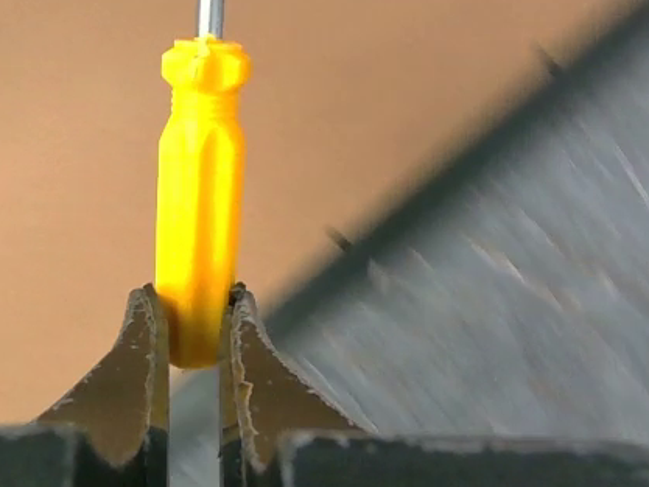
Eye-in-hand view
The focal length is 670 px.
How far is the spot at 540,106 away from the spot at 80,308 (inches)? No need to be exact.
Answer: 9 inches
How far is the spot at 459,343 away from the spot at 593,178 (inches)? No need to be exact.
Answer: 4 inches
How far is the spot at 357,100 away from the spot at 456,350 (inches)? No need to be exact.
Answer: 5 inches
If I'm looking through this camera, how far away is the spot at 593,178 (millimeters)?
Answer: 325 millimeters
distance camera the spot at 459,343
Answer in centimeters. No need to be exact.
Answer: 32 centimeters
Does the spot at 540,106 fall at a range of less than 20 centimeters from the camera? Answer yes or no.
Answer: No
